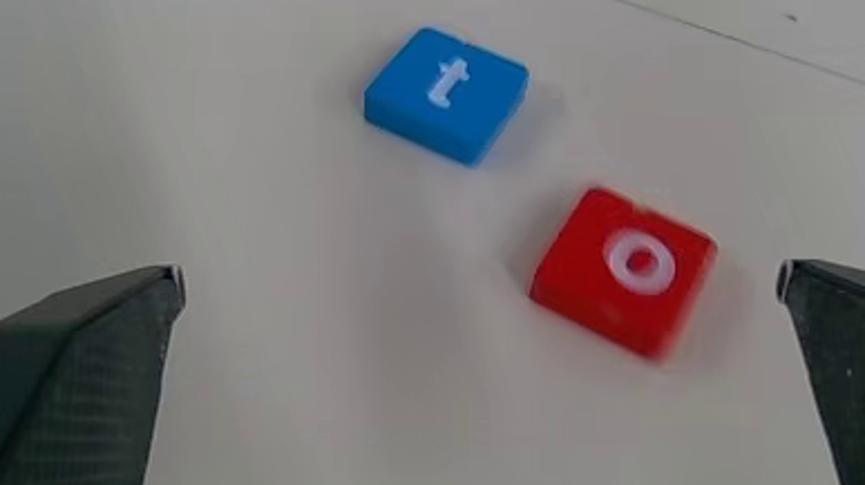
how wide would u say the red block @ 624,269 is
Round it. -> The red block @ 624,269 measures 3cm across.
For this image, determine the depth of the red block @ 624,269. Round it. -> The camera is separated from the red block @ 624,269 by 20cm.
